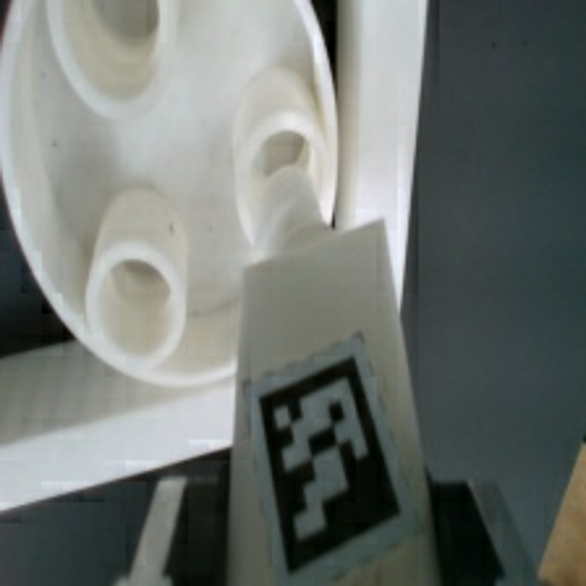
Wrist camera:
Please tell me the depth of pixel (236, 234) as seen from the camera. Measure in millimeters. Looks like 168 millimeters.
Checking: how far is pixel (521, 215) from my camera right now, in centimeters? Maybe 20.1 centimeters.
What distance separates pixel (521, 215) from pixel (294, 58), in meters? The distance is about 0.127 meters.
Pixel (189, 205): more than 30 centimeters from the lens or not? No
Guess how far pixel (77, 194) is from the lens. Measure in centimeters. Roughly 14.6 centimeters from the viewpoint.
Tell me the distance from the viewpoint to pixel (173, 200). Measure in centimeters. Somewhere near 15.6 centimeters.
